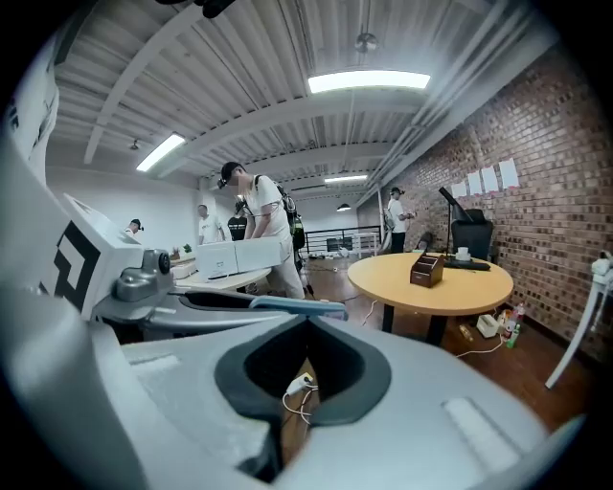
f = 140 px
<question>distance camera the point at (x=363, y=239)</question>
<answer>approximately 180 in</answer>
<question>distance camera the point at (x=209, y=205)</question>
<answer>approximately 148 in</answer>
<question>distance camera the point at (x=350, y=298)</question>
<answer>approximately 80 in</answer>
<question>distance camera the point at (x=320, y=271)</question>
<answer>approximately 140 in</answer>
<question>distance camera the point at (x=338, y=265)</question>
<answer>approximately 153 in</answer>
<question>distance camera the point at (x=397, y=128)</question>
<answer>approximately 89 in</answer>
